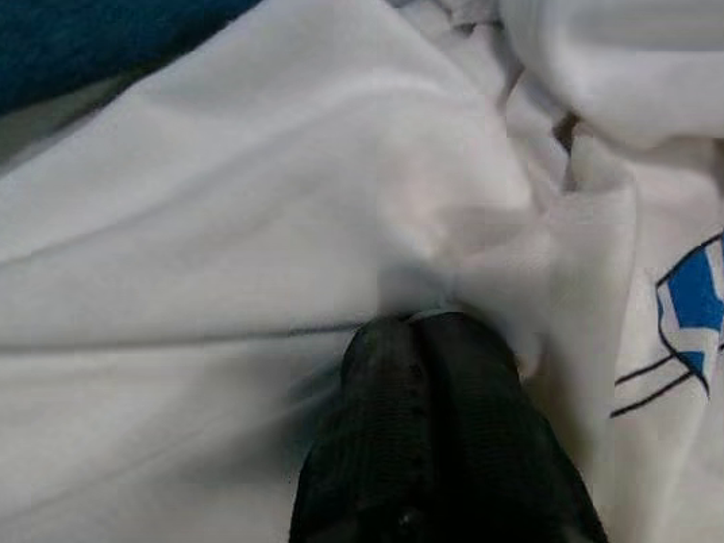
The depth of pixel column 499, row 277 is 90 millimetres.
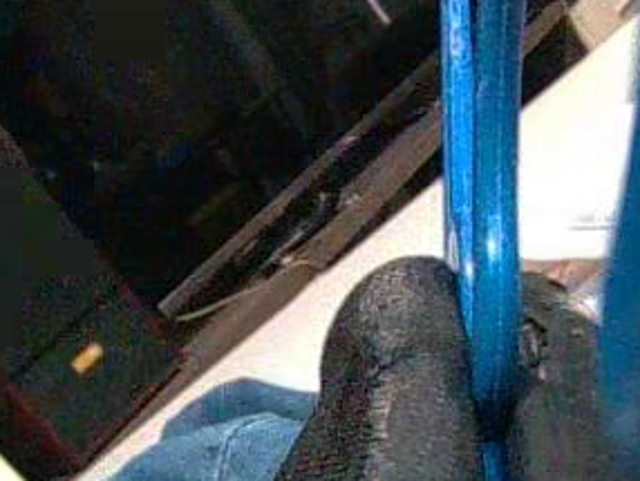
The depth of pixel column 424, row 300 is 80 millimetres.
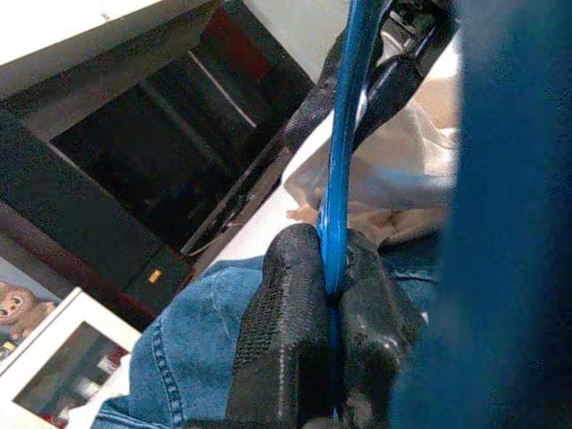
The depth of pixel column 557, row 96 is 49 millimetres.
